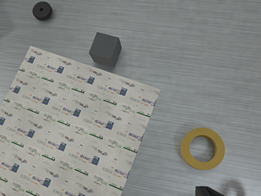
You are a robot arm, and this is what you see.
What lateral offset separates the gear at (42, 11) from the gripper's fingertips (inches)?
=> I'd say 4.5 inches to the left.
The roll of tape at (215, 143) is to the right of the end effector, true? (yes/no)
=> yes
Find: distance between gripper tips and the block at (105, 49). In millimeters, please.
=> About 252 millimeters.
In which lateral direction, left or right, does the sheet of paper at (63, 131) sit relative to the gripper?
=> The sheet of paper at (63, 131)? left.
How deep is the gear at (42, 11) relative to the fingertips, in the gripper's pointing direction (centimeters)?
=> 30.8 centimeters along the approach axis.
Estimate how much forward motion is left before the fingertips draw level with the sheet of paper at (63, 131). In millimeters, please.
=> The sheet of paper at (63, 131) is 235 millimeters ahead.
